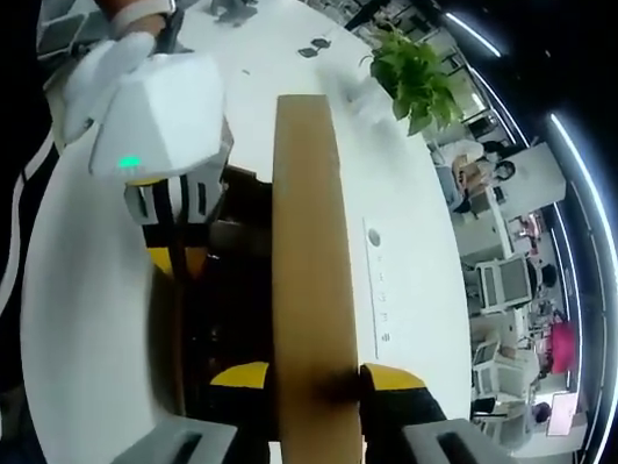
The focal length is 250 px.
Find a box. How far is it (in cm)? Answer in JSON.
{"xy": [311, 286], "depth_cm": 12.0}
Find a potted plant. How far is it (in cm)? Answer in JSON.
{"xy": [404, 66], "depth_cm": 45.9}
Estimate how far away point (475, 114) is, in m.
3.78
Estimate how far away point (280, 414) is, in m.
0.10
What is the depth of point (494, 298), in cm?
174.3
